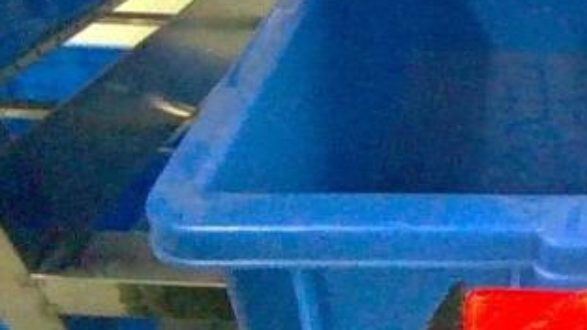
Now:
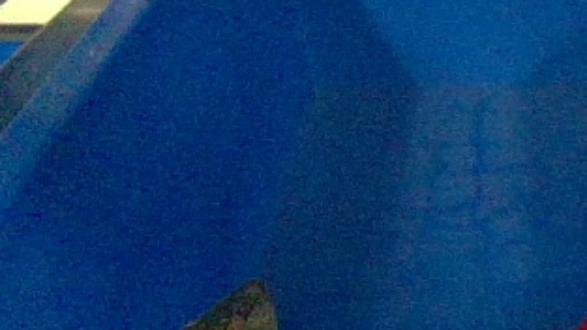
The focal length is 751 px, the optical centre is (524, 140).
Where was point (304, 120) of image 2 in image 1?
[409, 63]
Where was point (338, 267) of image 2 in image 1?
[443, 151]
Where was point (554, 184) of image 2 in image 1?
out of view
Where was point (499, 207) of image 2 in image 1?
[562, 123]
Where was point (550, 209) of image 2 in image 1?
out of view
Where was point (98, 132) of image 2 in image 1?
out of view
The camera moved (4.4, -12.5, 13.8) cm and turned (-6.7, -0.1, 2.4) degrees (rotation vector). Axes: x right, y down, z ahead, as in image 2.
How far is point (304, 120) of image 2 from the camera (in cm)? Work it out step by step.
Same point in image 1: (409, 63)
Lens distortion: small
With the camera's turn undone = (409, 63) rotated by (6.7, 0.1, -2.4) degrees = (403, -22)
Shift in y = -22 − 120 = -142 px
Pixels from centre = -22 − 140 = -162 px
Depth = (focal length × move down − pixels from centre × move ahead) / shift = (751 × (-12.5) − (-162) × 13.8) / (-142) = (-9387.5 − (-2235.6)) / (-142) = -7151.9 / (-142) = 50.4 cm
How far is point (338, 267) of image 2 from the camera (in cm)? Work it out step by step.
Same point in image 1: (443, 151)
Lens distortion: small
With the camera's turn undone = (443, 151) rotated by (6.7, 0.1, -2.4) degrees = (443, 66)
Shift in y = 66 − 267 = -201 px
Pixels from centre = 66 − 140 = -74 px
Depth = (focal length × move down − pixels from centre × move ahead) / shift = (751 × (-12.5) − (-74) × 13.8) / (-201) = (-9387.5 − (-1021.2)) / (-201) = -8366.3 / (-201) = 41.6 cm
